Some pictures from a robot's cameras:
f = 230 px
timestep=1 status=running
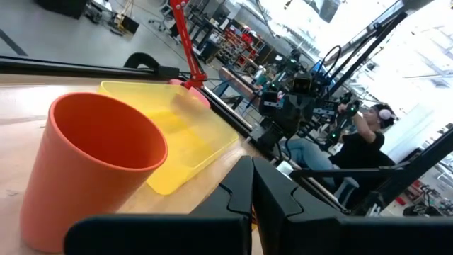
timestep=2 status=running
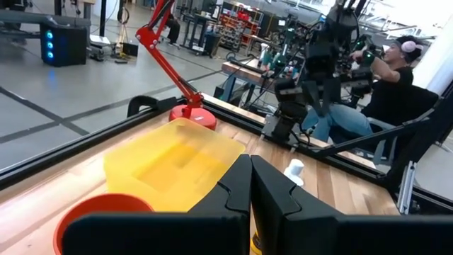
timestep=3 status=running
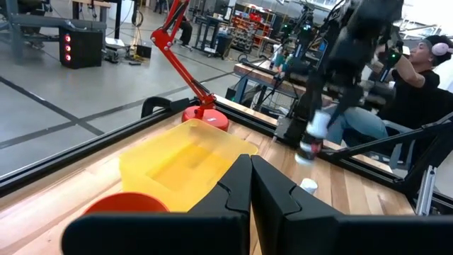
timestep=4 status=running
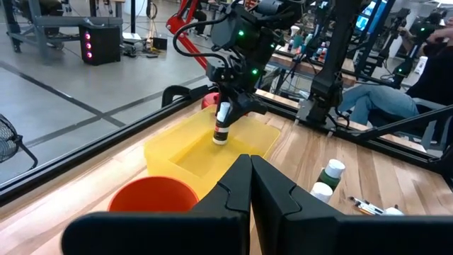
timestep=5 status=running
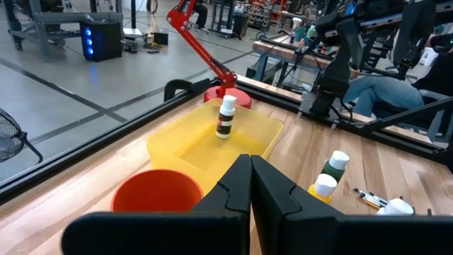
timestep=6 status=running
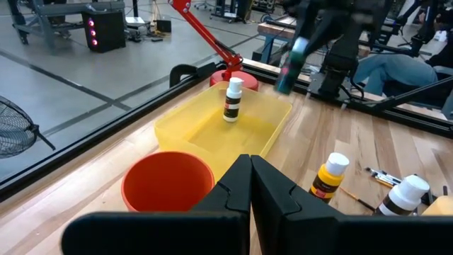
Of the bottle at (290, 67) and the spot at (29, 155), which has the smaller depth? The bottle at (290, 67)
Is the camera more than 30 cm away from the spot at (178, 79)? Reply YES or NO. YES
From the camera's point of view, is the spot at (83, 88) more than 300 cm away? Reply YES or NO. NO
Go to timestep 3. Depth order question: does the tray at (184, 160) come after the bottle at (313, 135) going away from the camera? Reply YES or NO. YES
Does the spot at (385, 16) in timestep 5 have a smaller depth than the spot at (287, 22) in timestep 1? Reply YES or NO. YES
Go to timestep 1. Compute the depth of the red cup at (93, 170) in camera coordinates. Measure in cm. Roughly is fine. About 14 cm
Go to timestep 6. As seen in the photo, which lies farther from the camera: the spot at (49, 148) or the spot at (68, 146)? The spot at (49, 148)
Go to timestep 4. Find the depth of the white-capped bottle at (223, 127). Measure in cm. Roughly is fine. About 52 cm
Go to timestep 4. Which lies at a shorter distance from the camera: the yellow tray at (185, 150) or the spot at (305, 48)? The yellow tray at (185, 150)
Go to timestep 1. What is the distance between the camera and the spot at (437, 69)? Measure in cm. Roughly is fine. About 372 cm
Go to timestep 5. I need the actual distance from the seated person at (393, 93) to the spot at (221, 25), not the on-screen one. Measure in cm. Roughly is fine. About 390 cm
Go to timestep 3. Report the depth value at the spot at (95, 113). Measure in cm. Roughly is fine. About 219 cm
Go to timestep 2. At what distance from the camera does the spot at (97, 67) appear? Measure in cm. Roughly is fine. About 323 cm
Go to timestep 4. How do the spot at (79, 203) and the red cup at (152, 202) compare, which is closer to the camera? The red cup at (152, 202)
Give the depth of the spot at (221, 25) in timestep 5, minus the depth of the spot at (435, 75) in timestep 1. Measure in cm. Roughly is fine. 121 cm
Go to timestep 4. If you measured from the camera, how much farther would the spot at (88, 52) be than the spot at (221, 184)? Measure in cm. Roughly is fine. About 288 cm
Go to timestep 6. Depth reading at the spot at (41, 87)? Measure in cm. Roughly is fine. About 214 cm
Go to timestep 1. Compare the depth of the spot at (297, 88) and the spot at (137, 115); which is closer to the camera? The spot at (137, 115)
